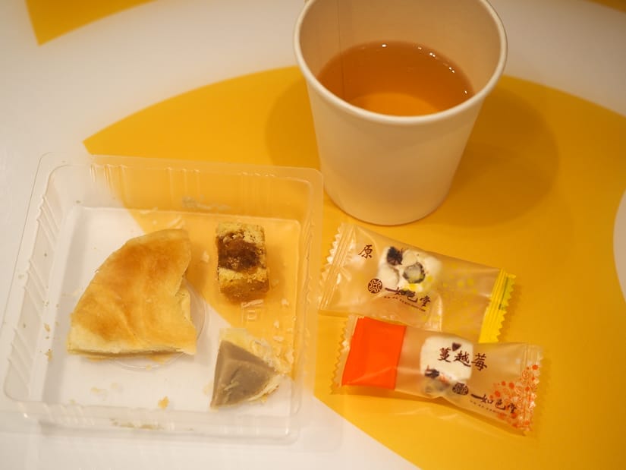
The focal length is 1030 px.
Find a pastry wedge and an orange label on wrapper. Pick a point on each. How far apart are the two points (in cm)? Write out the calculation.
Pastry wedge: pixel (138, 301), depth ~ 39.0 cm
Orange label on wrapper: pixel (374, 354), depth ~ 38.2 cm
Gap in the image plane ~ 9.1 cm
Depth gap = 39.0 - 38.2 = 0.8 cm
Distance = sqrt(gap in the image plane**2 + depth gap**2) = sqrt(9.1**2 + 0.8**2) = 9.1 cm
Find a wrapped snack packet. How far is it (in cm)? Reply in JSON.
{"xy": [441, 368], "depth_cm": 37.7}
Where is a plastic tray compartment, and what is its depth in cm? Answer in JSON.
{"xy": [137, 210], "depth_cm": 42.3}
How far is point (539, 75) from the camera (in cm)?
44.6
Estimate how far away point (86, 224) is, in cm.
41.8
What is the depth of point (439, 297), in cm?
39.6
